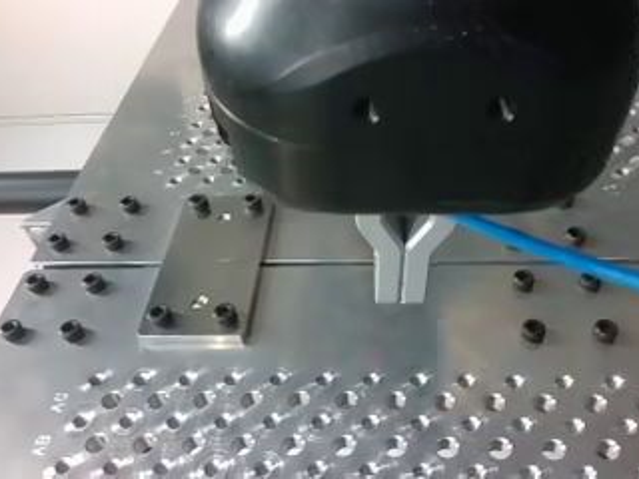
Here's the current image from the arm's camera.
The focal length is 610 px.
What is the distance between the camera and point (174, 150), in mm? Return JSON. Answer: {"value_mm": 395}
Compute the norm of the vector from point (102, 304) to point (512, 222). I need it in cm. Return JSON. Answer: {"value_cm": 21.2}
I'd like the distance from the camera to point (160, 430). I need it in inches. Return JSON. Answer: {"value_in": 9.9}
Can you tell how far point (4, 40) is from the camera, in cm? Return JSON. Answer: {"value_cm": 156.3}
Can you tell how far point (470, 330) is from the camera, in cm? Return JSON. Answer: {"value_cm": 26.9}
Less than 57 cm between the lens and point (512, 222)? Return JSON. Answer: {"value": true}
